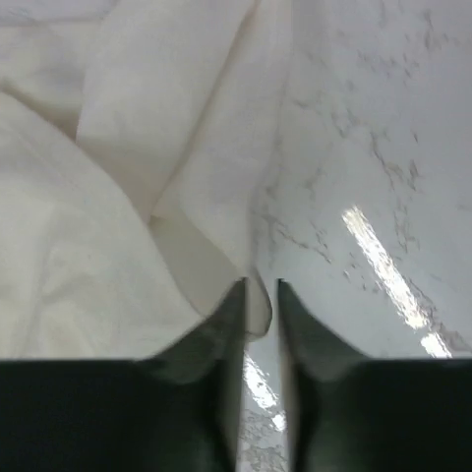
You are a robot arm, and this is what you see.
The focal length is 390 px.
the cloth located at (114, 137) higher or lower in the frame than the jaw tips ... higher
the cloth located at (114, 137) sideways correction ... left by 9 centimetres
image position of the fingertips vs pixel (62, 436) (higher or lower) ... higher
